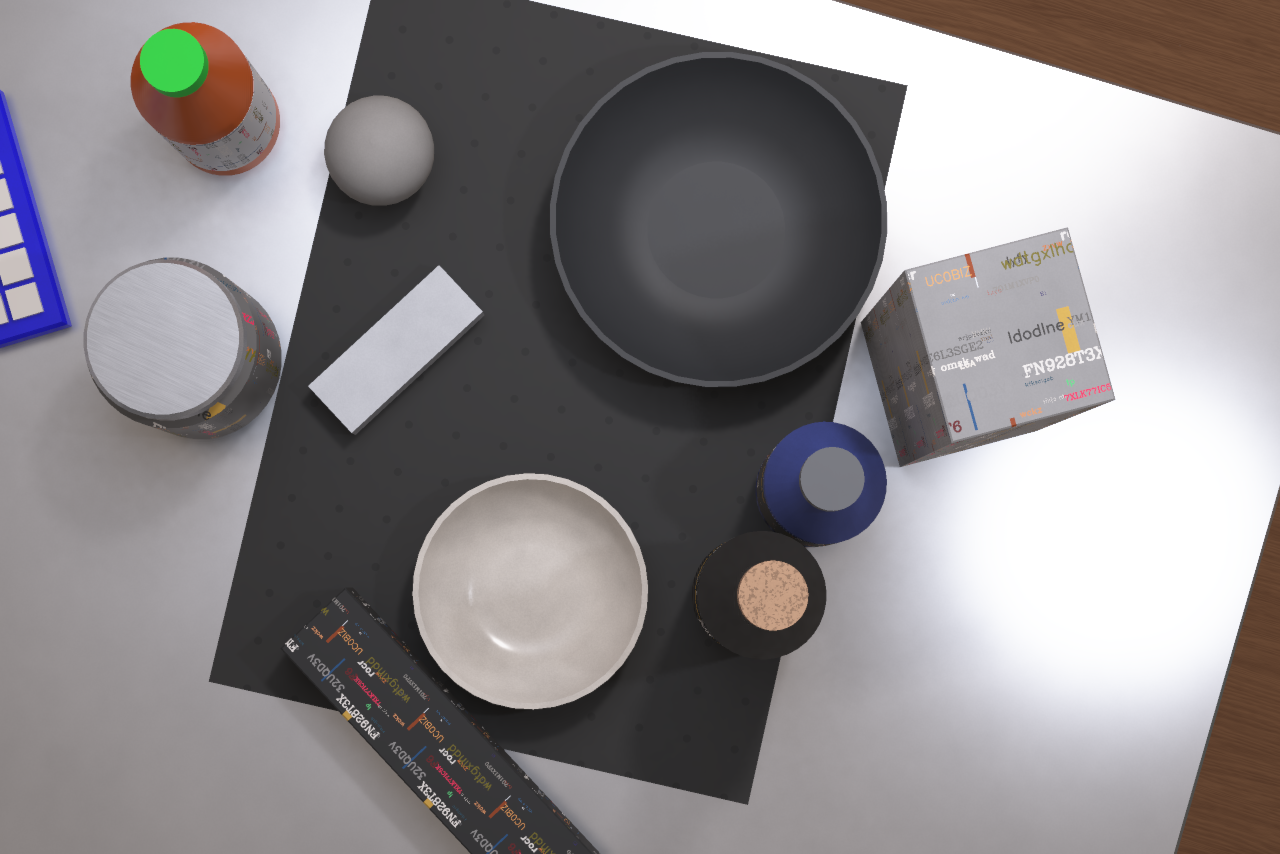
Q1. How long would a straight line from the bottle at x=205, y=98 to the ball at x=379, y=150 be?
A1. 0.10m

Q2. How far back from the lens is the spot at x=921, y=261?
A2. 1.30m

Q3. If I'm looking through this camera, how far away is the bowl at x=530, y=591?
A3. 1.29m

Q4. How far from the camera would you say the spot at x=900, y=446 is?
A4. 1.27m

Q5. the depth at the block at x=396, y=350?
A5. 1.28m

Q6. Looking at this photo, what's the depth of the bottle at x=205, y=98?
A6. 1.18m

